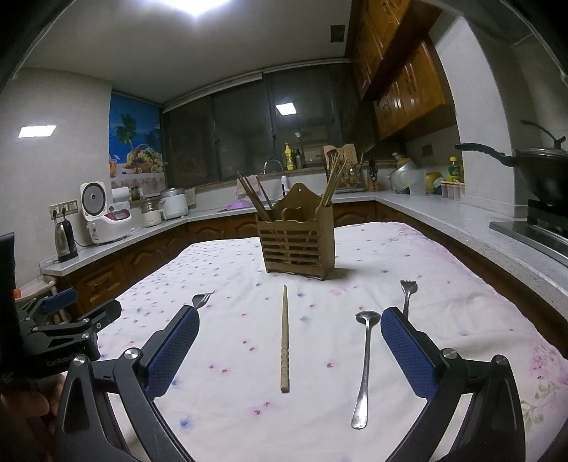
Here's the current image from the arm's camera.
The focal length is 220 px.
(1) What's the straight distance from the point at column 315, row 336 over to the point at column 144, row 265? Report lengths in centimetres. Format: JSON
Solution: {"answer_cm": 128.6}
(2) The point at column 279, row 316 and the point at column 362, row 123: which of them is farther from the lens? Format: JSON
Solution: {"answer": "point at column 362, row 123"}
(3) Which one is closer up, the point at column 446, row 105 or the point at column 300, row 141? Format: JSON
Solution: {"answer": "point at column 446, row 105"}
